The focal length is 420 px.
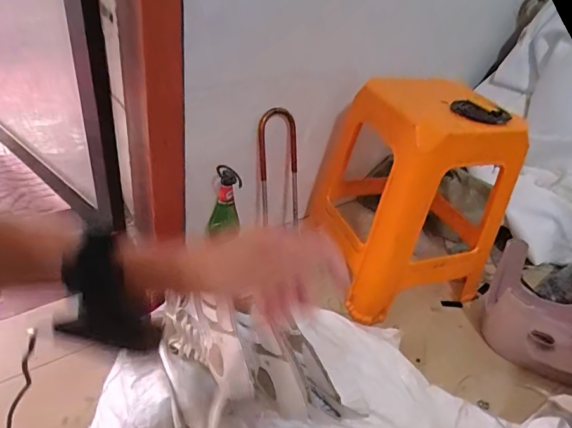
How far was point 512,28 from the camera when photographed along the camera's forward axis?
1.556 metres

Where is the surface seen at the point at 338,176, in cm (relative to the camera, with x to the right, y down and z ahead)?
(15.1, -10.6, 119.0)

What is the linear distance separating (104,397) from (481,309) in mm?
885

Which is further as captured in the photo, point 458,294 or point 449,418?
point 458,294

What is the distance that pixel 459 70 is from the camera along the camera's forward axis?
5.330 ft

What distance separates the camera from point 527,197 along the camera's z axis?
1.275m

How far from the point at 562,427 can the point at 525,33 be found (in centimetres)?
111.1

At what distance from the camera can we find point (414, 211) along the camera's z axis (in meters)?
0.850

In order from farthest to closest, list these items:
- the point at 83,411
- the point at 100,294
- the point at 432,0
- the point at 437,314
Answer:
1. the point at 432,0
2. the point at 437,314
3. the point at 83,411
4. the point at 100,294

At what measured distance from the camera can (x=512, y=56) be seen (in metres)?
1.318

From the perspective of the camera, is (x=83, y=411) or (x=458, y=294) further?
(x=458, y=294)

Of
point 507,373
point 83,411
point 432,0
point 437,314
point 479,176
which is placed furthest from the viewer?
point 432,0

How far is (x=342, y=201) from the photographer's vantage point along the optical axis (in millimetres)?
1307

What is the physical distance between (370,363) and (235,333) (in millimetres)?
287

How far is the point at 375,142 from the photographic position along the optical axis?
116.8 cm

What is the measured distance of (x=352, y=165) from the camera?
1.184 m

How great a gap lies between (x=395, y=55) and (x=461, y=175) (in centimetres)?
47.0

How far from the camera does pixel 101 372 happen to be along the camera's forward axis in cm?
74.7

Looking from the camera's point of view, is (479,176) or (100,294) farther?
(479,176)

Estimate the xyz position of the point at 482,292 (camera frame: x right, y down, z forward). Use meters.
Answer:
(0.506, 0.204, 1.075)

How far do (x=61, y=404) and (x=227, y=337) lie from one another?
1.165ft

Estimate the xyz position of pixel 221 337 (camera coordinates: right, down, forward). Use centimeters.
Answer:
(-9.3, 17.9, 60.1)

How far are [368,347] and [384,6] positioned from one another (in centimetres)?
93.0
